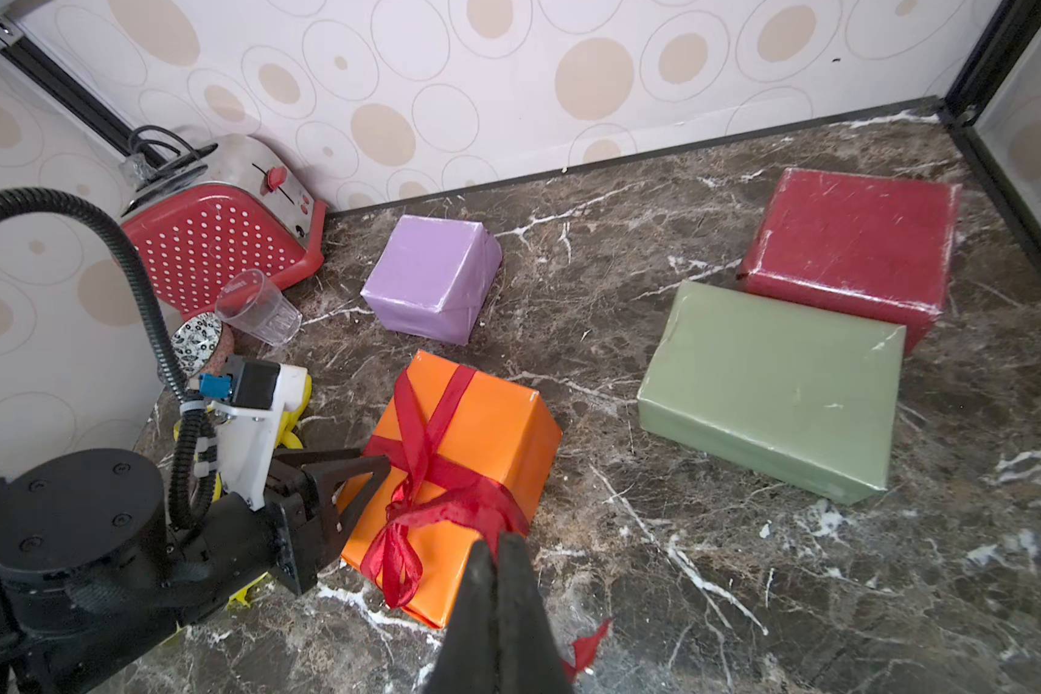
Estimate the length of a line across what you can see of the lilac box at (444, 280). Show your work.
Physical span ≈ 14.6 cm
Edges: (382, 254), (484, 297)
Span in the image = √((484 - 382)² + (297 - 254)²) = 111 px
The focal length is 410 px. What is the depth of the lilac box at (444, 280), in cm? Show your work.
Depth = focal length × physical span / span in the image = 410 × 14.6 / 111 = 53.9 cm
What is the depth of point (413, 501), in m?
0.33
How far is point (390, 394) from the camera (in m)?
0.53
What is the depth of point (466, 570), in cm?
8.2
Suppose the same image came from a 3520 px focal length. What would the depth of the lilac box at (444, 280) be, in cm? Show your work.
Depth = focal length × physical span / span in the image = 3520 × 14.6 / 111 = 463.0 cm
